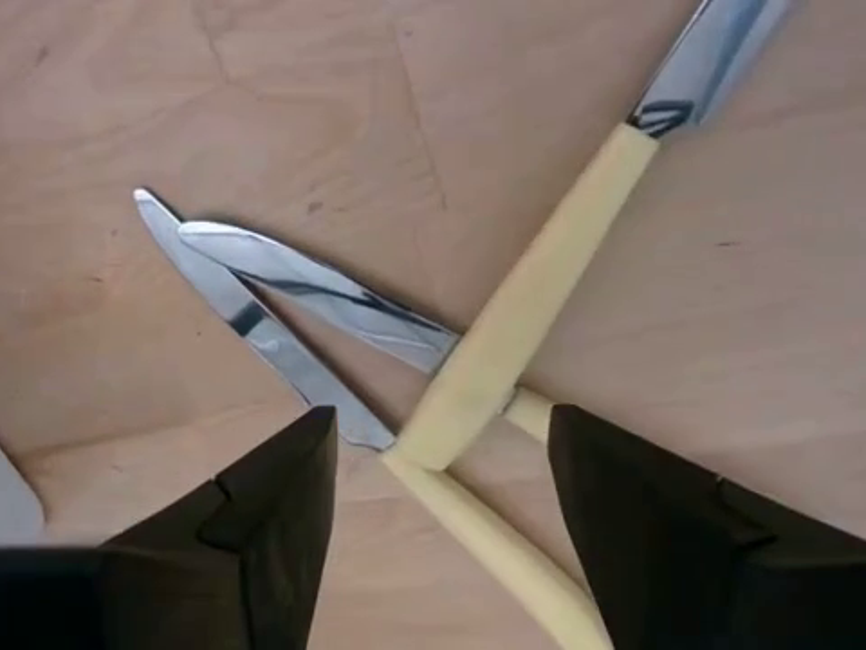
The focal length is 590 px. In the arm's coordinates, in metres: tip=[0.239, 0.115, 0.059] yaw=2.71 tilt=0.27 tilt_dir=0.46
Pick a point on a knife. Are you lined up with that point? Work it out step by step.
Knife: at (376, 318)
Spot straight below the gripper: (464, 267)
Gap right in the image: about -0.025 m
Gap up in the image: about -0.017 m
Image right, in the arm's axes = (cos(yaw), sin(yaw)) = (cos(2.71), sin(2.71)) = (-0.908, 0.418)
Image up, in the arm's axes = (-sin(yaw), cos(yaw)) = (-0.418, -0.908)
Move = gap right * image right + gap up * image up = -0.025 * (-0.908, 0.418) + (-0.017) * (-0.418, -0.908) = (0.030, 0.005) m
Target = tip + move = (0.239, 0.115) + (0.030, 0.005) = (0.269, 0.120) m
Distance to move = sqrt(0.030^2 + 0.005^2) = 0.030 m
Lined up (within 0.02 m)? 0.030 >= 0.02, so no
